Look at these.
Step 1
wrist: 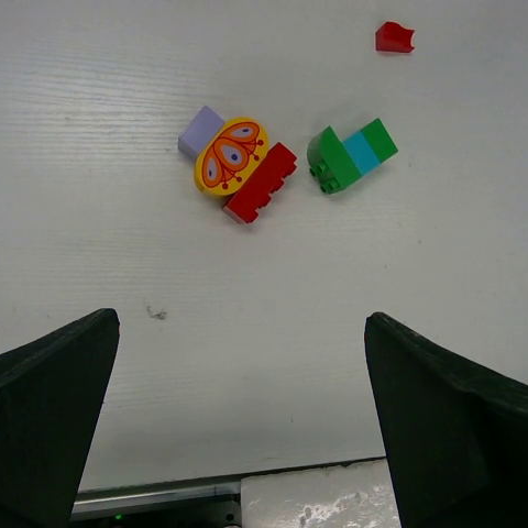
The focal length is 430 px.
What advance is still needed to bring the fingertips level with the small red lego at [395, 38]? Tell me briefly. Approximately 29.3 centimeters.
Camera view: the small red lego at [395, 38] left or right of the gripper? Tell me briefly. Pretty sure it's right.
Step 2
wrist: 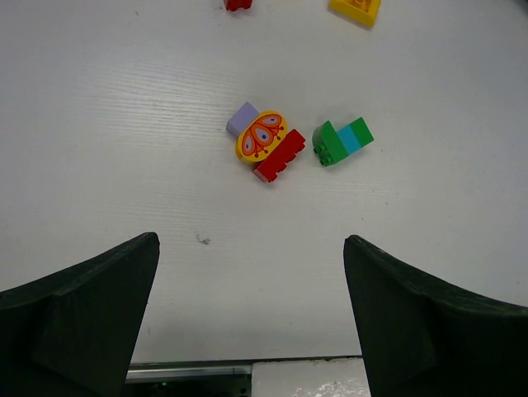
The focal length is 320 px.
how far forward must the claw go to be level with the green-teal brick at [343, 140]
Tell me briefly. 20.8 centimeters in the pointing direction.
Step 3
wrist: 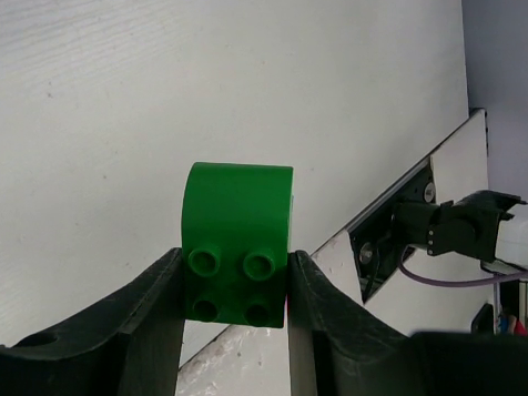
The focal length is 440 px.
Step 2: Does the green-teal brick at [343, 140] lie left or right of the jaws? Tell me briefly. Pretty sure it's right.
